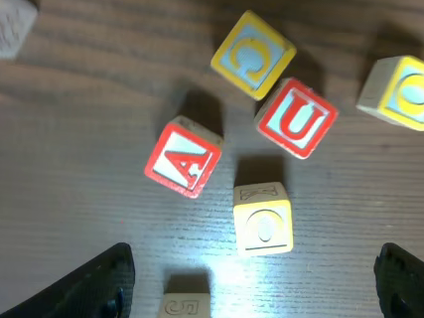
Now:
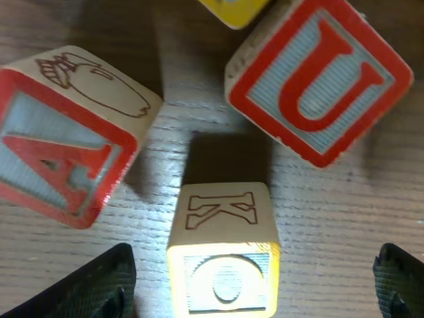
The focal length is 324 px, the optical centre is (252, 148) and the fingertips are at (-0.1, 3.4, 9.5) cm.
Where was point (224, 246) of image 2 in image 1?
[262, 204]
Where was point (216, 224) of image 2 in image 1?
[256, 197]
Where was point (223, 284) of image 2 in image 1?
[263, 229]
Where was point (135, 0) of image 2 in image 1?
[210, 92]
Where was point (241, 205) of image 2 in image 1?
[268, 190]
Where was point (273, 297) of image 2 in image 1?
[290, 237]
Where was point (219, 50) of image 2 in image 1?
[250, 111]
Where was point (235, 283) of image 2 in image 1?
[269, 229]
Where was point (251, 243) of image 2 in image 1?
[275, 202]
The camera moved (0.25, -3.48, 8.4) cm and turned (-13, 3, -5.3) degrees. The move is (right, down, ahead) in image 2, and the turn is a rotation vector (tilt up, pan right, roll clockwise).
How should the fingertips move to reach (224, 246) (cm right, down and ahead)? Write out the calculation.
Match in image 1: (262, 204)
Lens distortion: small
Corrected for the turn = (262, 204) rotated by (13, -3, 5.3) degrees = (243, 130)
Shift in y = 130 - 246 = -116 px
Pixels from centre = 130 - 148 = -18 px
Depth = (focal length * move down - pixels from centre * move ahead) / shift = (324 * (-3.48) - (-18) * 8.4) / (-116) = (-1127.52 - (-151.2)) / (-116) = -976.32 / (-116) = 8.4 cm
Right of the camera = (x - centre x) * depth / focal length = (224 - 252) * 8.4 / 324 = -0.7 cm
Down from the camera = (y - centre y) * depth / focal length = (246 - 148) * 8.4 / 324 = 2.5 cm
From the fingertips = (right, down, depth) - fingertips = (-0.7, 2.5, 8.4) - (-0.1, 3.4, 9.5) = (-0.6, -0.9, -1.1) cm
Would the fingertips close on that exact spot? maybe
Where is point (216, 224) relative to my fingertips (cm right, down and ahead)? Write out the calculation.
Match in image 1: (256, 197)
Lens distortion: small
Corrected for the turn = (256, 197) rotated by (13, -3, 5.3) degrees = (238, 123)
Shift in y = 123 - 224 = -101 px
Pixels from centre = 123 - 148 = -25 px
Depth = (focal length * move down - pixels from centre * move ahead) / shift = (324 * (-3.48) - (-25) * 8.4) / (-101) = (-1127.52 - (-210)) / (-101) = -917.52 / (-101) = 9.1 cm
Right of the camera = (x - centre x) * depth / focal length = (216 - 252) * 9.1 / 324 = -1.0 cm
Down from the camera = (y - centre y) * depth / focal length = (224 - 148) * 9.1 / 324 = 2.1 cm
From the fingertips = (right, down, depth) - fingertips = (-1.0, 2.1, 9.1) - (-0.1, 3.4, 9.5) = (-0.9, -1.3, -0.4) cm
Would the fingertips close on that exact spot? maybe
